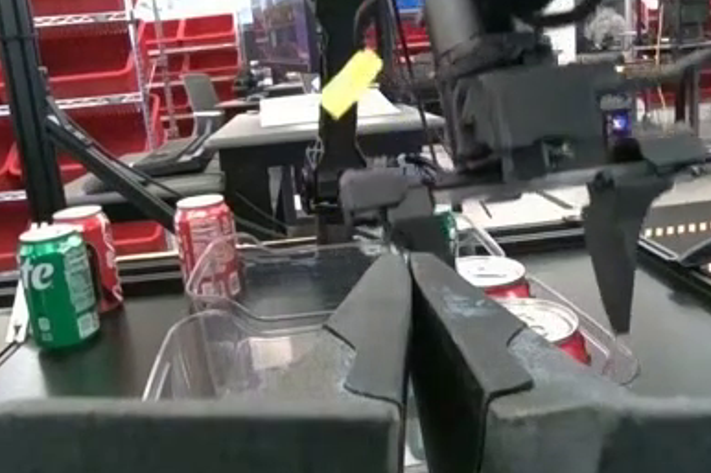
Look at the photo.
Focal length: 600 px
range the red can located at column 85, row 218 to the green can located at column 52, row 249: 7.8 cm
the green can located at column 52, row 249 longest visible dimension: 13.0 cm
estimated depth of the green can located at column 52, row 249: 61.4 cm
